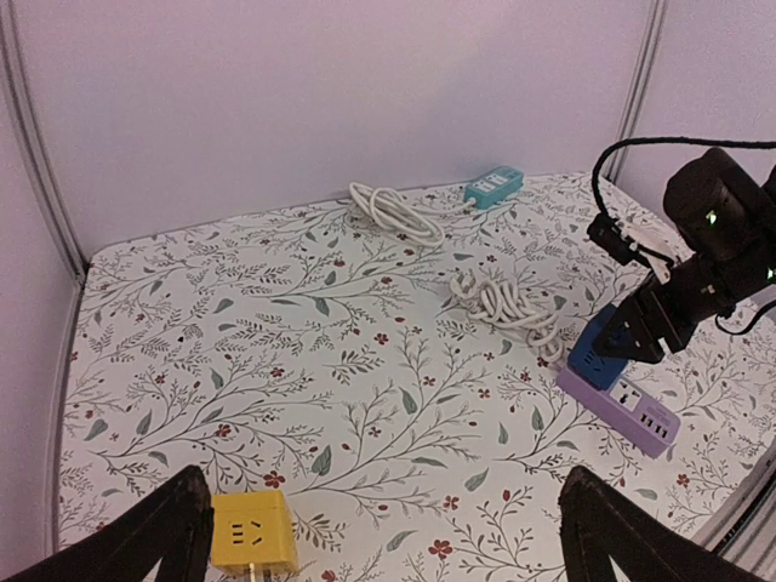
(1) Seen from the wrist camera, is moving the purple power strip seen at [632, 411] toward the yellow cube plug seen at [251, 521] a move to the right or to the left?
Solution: Left.
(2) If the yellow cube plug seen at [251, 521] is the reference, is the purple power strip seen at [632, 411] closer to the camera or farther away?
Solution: Farther.
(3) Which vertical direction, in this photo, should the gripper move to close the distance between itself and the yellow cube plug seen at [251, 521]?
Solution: Down.
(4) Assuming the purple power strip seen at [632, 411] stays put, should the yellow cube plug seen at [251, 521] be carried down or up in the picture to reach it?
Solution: Up.
